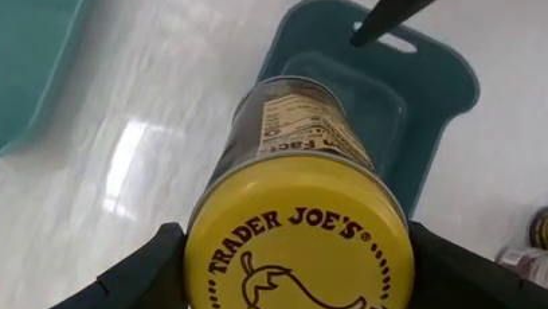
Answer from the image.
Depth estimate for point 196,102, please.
34.9 centimetres
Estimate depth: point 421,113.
35.1 centimetres
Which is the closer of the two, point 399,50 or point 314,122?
Point 314,122
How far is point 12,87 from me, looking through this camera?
32.3 centimetres
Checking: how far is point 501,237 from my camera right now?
38.6 centimetres
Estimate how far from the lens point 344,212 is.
8.4 centimetres
